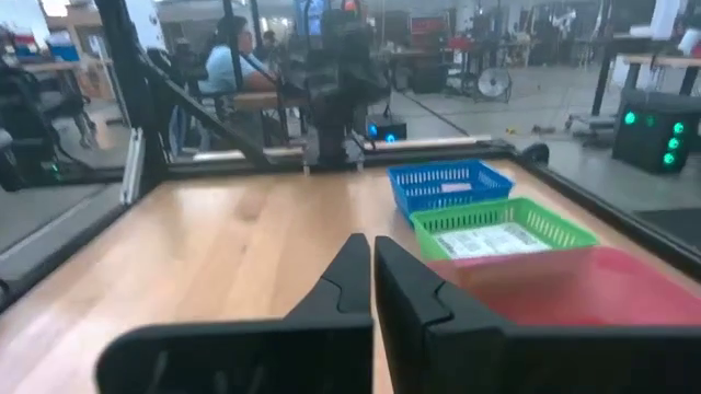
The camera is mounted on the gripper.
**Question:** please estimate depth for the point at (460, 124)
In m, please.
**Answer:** 3.797 m

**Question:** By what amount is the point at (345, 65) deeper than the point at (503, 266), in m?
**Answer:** 0.259 m

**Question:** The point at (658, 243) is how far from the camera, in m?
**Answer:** 0.391 m

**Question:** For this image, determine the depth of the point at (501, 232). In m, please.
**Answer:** 0.405 m

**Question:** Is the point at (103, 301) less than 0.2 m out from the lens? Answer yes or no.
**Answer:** no

